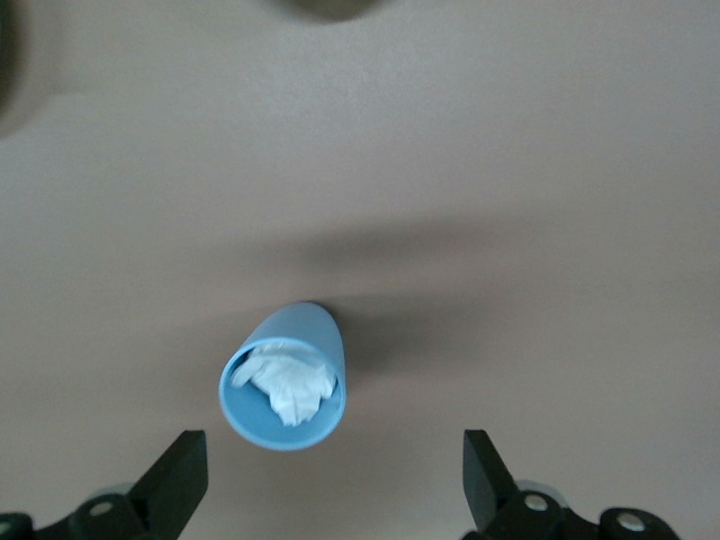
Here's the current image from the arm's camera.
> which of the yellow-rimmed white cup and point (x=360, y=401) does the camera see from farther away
No yellow-rimmed white cup visible.
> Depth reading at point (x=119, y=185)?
Around 13.2 inches.
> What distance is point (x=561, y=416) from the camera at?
Around 15.6 inches.
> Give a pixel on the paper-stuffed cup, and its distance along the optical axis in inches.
(x=284, y=388), 12.0 inches
